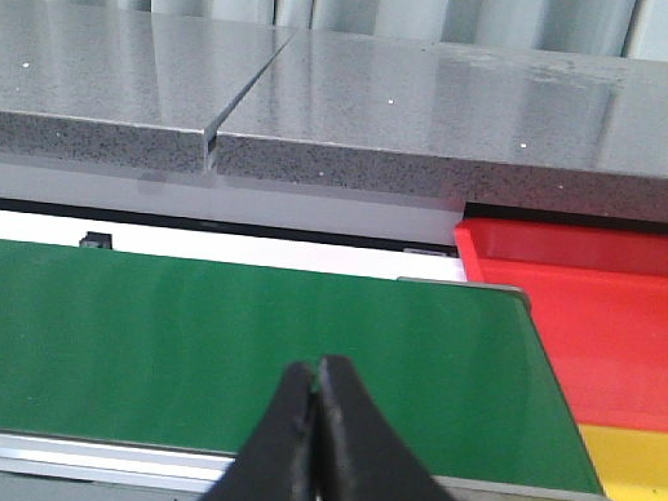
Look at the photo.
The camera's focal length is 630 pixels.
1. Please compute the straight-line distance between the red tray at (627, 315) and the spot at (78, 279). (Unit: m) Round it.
0.39
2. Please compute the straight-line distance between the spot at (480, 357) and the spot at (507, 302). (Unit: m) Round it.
0.06
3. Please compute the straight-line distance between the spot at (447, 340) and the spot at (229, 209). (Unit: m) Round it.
0.29
